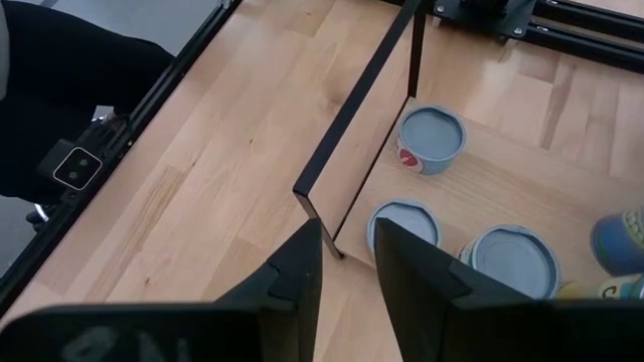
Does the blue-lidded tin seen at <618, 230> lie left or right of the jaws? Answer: right
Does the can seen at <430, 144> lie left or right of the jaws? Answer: right
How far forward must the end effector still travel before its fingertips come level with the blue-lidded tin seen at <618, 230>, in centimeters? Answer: 14.7 centimeters
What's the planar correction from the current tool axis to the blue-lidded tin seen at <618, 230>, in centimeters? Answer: right: 24.4 centimeters and down: 8.1 centimeters
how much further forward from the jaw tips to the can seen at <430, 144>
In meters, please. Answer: 0.219 meters
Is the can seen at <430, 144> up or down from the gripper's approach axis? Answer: down
